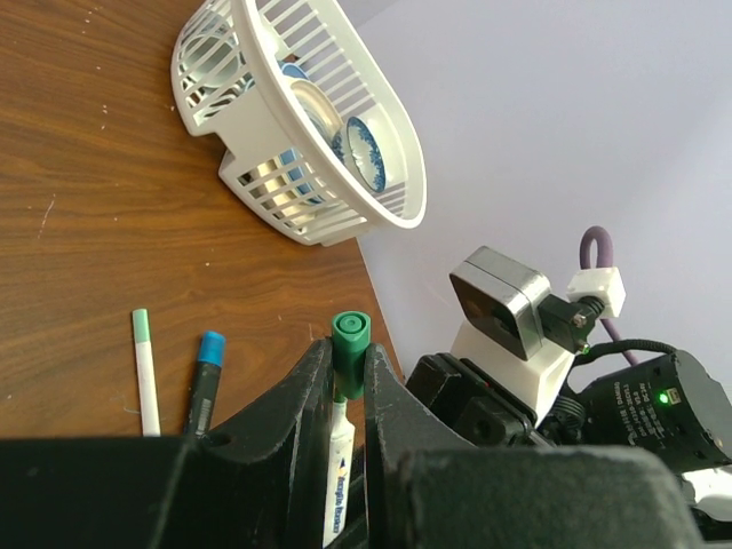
Compute the depth of the blue cap at pixel (212, 348) in camera coordinates. Report lengths in centimeters. About 44 cm from the camera.
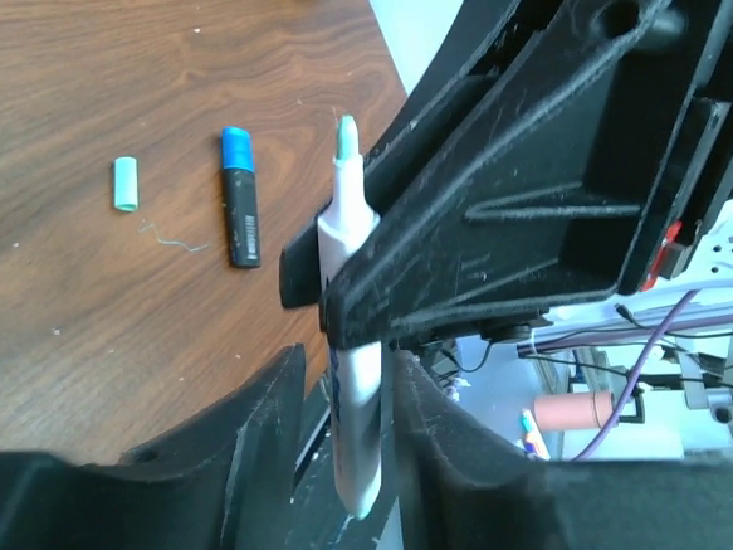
Compute the depth of the green cap at pixel (126, 183) in camera coordinates. Report lengths in centimeters. About 29 cm from the camera.
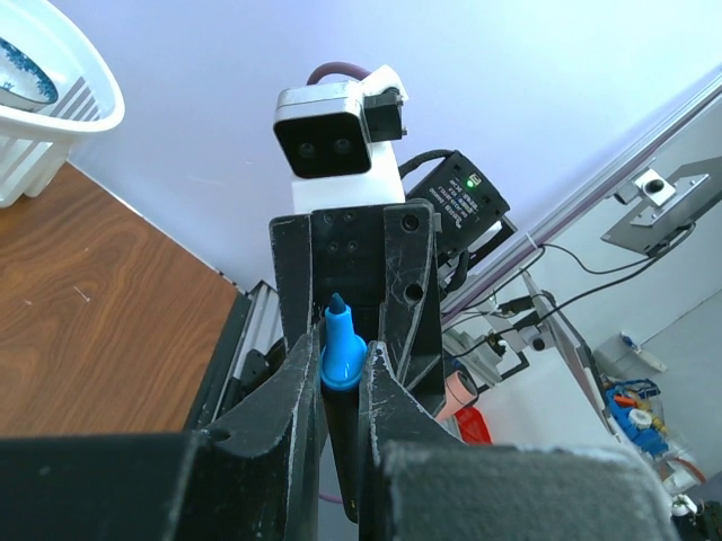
Compute the depth of the black marker at pixel (341, 373) in camera coordinates. Report lengths in centimeters. About 14 cm from the camera.
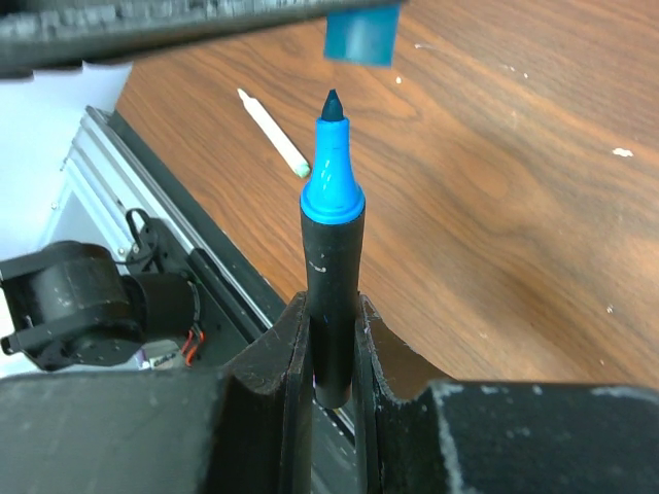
Compute the depth of the black marker at pixel (332, 297) in camera coordinates. Report lengths in centimeters. About 11 cm from the camera.
